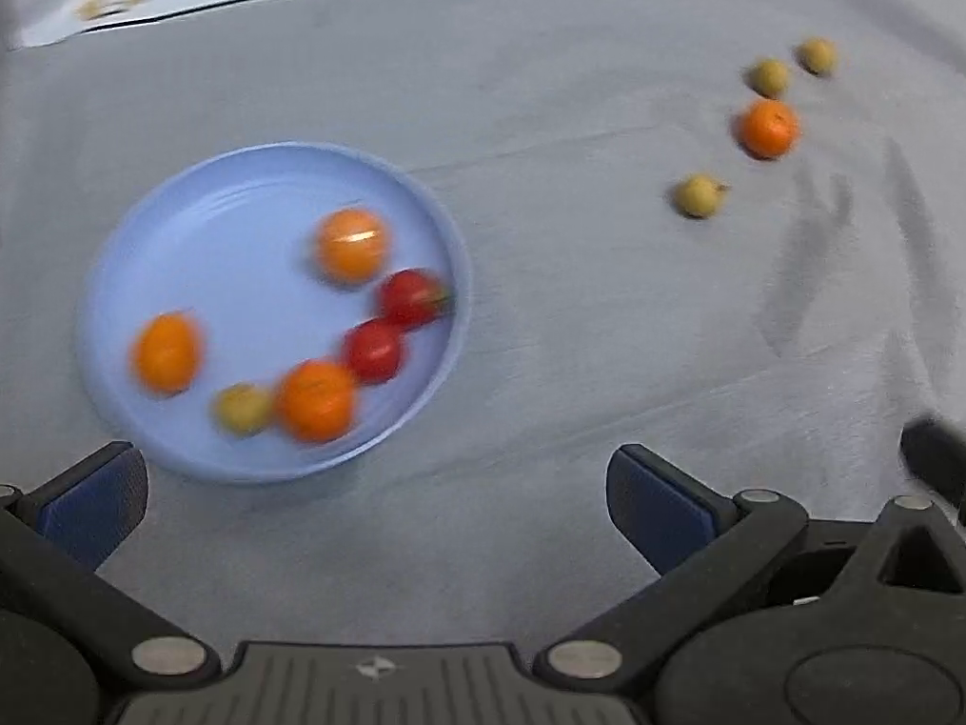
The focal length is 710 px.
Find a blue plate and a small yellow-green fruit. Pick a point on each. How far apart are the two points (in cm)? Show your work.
Blue plate: at (219, 241), depth ≈ 37.1 cm
Small yellow-green fruit: at (246, 405), depth ≈ 30.7 cm
Gap across the image ≈ 8.0 cm
Depth gap = 37.1 - 30.7 = 6.4 cm
Distance = √(gap across the image² + depth gap²) = √(8.0² + 6.4²) = 10.2 cm
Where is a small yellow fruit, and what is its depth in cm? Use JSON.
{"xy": [699, 194], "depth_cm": 35.9}
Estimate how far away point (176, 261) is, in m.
0.364
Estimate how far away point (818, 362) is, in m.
0.306
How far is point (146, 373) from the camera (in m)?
0.315
